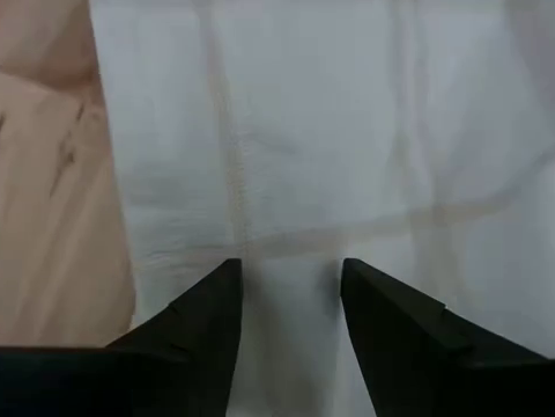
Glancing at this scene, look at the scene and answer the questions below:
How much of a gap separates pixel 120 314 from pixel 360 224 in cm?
7.9

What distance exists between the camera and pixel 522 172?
0.453 ft

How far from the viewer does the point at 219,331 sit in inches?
2.83

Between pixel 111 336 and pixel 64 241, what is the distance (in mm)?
32

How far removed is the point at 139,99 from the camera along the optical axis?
0.374ft

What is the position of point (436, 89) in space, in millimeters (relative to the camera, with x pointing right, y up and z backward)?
(56, 42, -138)

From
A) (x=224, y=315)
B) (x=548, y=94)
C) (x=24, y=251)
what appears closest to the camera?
(x=224, y=315)

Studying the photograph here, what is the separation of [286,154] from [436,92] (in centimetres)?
6.2

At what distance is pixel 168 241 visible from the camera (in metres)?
0.108

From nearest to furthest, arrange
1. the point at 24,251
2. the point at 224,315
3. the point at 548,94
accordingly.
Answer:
1. the point at 224,315
2. the point at 24,251
3. the point at 548,94

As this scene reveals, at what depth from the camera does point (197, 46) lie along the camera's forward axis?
0.120 m

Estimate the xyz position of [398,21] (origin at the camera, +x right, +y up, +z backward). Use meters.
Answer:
(0.044, 0.068, -0.140)

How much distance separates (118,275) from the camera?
0.112 metres

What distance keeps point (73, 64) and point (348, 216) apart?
10.7 cm

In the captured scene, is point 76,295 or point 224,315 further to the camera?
point 76,295

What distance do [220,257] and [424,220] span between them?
68 mm

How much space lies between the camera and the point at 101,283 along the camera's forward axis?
11.0cm

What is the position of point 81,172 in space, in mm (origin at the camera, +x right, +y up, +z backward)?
(-64, 12, -116)

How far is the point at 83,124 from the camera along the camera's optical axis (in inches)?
4.73

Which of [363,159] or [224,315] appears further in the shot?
[363,159]

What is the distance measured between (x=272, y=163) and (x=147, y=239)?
4.4cm

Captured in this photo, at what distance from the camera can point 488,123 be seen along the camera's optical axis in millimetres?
139

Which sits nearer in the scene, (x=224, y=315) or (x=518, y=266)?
(x=224, y=315)
